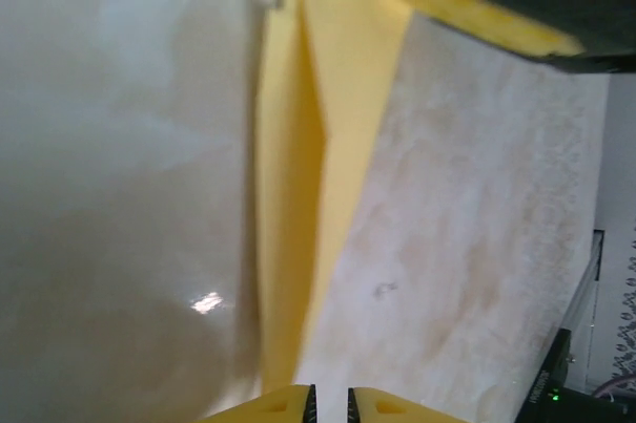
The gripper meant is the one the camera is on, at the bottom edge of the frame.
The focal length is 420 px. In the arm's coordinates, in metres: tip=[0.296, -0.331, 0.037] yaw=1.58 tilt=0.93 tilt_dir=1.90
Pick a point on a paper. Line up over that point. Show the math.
Paper: at (316, 157)
Going straight down, the gripper lands at: (267, 377)
Error right in the image ≈ 0.019 m
Error up in the image ≈ 0.056 m
Image right, in the arm's axes = (cos(yaw), sin(yaw)) = (cos(1.58), sin(1.58)) = (-0.009, 1.000)
Image up, in the arm's axes = (-sin(yaw), cos(yaw)) = (-1.000, -0.009)
Move = error right * image right + error up * image up = 0.019 * (-0.009, 1.000) + 0.056 * (-1.000, -0.009) = (-0.056, 0.018) m
Goal = tip + move = (0.296, -0.331) + (-0.056, 0.018) = (0.240, -0.313) m
Distance to move = sqrt((-0.056)^2 + 0.018^2) = 0.059 m
Lined up before the move (within 0.02 m)? 0.059 >= 0.02, so no
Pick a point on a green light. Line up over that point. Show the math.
Green light: at (555, 398)
Going straight down, the gripper lands at: (267, 377)
Error right in the image ≈ 0.318 m
Error up in the image ≈ -0.145 m
Image right, in the arm's axes = (cos(yaw), sin(yaw)) = (cos(1.58), sin(1.58)) = (-0.009, 1.000)
Image up, in the arm's axes = (-sin(yaw), cos(yaw)) = (-1.000, -0.009)
Move = error right * image right + error up * image up = 0.318 * (-0.009, 1.000) + (-0.145) * (-1.000, -0.009) = (0.142, 0.319) m
Goal = tip + move = (0.296, -0.331) + (0.142, 0.319) = (0.438, -0.012) m
Distance to move = sqrt(0.142^2 + 0.319^2) = 0.349 m
Lined up before the move (within 0.02 m)? 0.349 >= 0.02, so no
